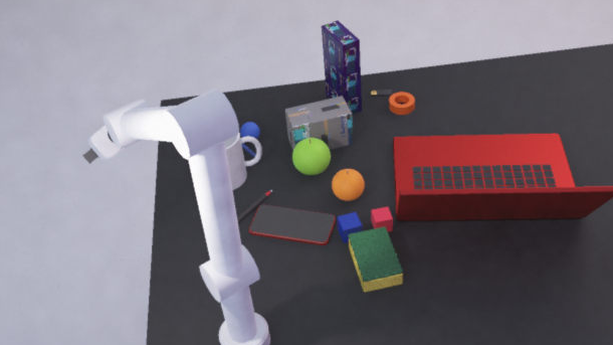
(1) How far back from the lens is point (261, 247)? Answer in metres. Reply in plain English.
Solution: From the lens, point (261, 247) is about 1.29 m away.
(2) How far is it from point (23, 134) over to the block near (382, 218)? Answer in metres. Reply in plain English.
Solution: Taking depth into account, point (23, 134) and the block near (382, 218) are 1.74 m apart.
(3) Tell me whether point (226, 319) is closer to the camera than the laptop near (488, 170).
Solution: Yes
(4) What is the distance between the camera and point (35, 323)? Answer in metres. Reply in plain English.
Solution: The distance between the lens and point (35, 323) is 1.98 m.
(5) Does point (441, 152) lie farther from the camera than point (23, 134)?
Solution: No
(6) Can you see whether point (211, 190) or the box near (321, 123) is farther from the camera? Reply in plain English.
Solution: Of point (211, 190) and the box near (321, 123), the more remote from the camera is the box near (321, 123).
